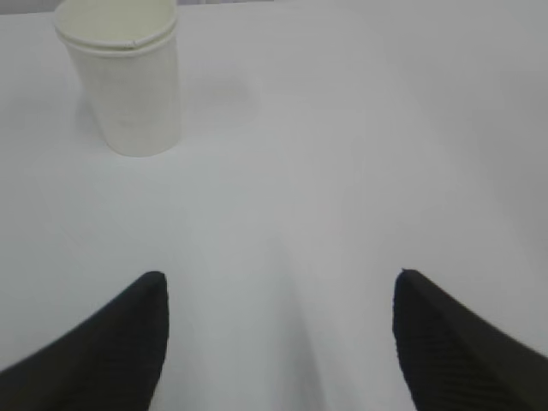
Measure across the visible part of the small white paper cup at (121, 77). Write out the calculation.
True size ≈ 5.7 cm
Edge pixels: (80, 79), (178, 76)
Size in pixels = √((178 − 80)² + (79 − 76)²) = 98 px
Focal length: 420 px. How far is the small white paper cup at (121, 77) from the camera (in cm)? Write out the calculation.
Distance from the camera = focal length × true size ÷ size in pixels = 420 × 5.7 ÷ 98 = 24.4 cm
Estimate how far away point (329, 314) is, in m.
0.212
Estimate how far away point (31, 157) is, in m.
0.284
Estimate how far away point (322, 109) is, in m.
0.334
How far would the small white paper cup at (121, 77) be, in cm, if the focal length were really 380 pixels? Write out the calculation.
Distance from the camera = focal length × true size ÷ size in pixels = 380 × 5.7 ÷ 98 = 22.1 cm
